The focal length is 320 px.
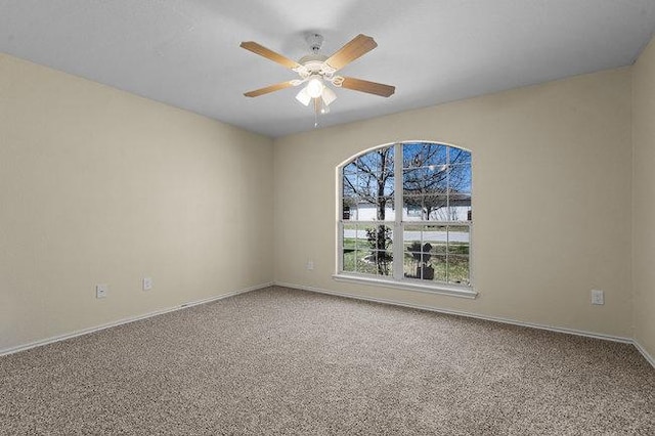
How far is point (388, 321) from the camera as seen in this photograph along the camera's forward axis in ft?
11.0

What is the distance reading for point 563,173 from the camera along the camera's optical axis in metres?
3.01

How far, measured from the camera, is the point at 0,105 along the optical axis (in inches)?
99.2

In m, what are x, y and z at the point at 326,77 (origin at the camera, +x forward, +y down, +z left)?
(2.39, -1.05, 0.00)

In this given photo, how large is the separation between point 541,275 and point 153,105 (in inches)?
174

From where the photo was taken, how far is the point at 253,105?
12.2 ft

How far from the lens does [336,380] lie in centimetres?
214

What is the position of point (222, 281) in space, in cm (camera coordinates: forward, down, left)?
(436, 87, 142)

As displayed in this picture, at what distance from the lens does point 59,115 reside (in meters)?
2.85

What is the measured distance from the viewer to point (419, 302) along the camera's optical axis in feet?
12.6

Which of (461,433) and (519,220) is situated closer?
(461,433)

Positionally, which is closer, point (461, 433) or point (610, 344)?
point (461, 433)

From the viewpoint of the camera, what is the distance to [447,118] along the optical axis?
12.0 feet

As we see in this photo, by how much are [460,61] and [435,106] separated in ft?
3.48

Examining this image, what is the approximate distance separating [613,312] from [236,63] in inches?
153

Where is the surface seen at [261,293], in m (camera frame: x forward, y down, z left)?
(4.56, 1.07, 0.94)

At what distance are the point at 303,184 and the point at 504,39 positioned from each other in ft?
10.2

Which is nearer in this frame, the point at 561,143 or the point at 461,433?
the point at 461,433

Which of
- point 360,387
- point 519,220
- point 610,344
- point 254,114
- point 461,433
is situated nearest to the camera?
point 461,433

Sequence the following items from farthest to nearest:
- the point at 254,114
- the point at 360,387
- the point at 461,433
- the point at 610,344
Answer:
the point at 254,114 > the point at 610,344 > the point at 360,387 > the point at 461,433

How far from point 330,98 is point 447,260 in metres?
2.35

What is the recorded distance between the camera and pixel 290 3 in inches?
76.9

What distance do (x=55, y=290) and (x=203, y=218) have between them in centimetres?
166
